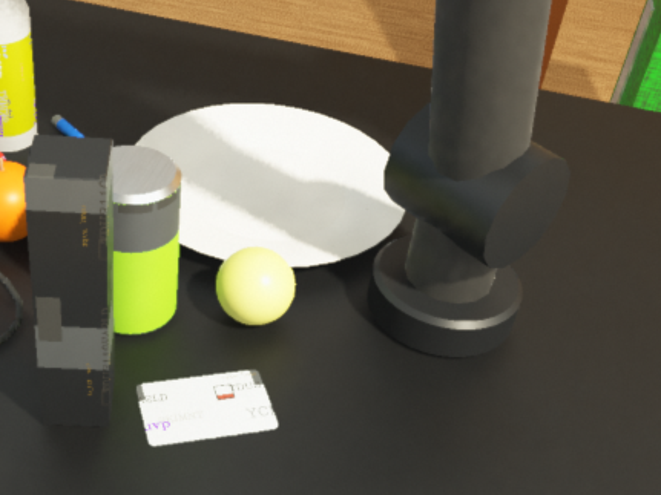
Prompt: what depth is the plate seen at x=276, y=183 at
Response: 86.7 centimeters

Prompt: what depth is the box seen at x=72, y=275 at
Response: 55.1 centimeters

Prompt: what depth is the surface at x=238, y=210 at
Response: 82.8 centimeters

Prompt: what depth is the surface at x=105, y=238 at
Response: 53.7 centimeters

